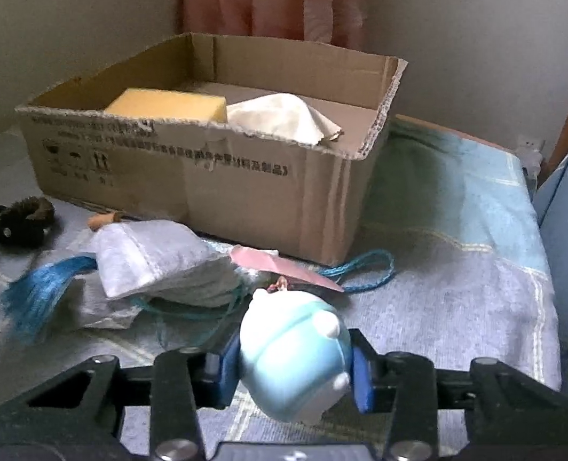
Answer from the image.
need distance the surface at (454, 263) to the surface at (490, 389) about 7.5 inches
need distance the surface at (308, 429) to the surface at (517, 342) about 5.3 inches
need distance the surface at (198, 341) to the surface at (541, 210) about 40.6 inches
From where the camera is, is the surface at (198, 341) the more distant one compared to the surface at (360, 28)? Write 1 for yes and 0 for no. 0
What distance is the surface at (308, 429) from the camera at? about 6.5 inches
